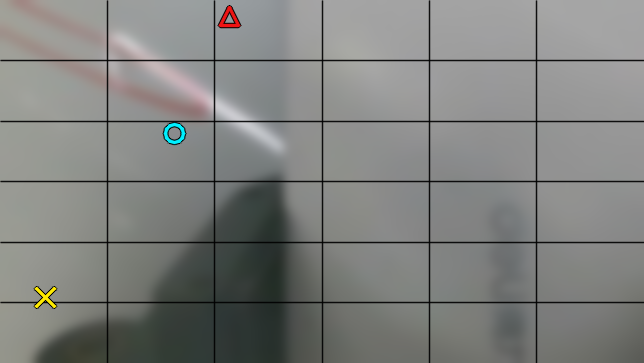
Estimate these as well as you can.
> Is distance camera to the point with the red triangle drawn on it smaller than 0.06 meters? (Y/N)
N
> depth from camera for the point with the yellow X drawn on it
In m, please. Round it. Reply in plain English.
I'd estimate 0.13 meters.
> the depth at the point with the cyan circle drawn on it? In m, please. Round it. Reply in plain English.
0.13 meters or so.
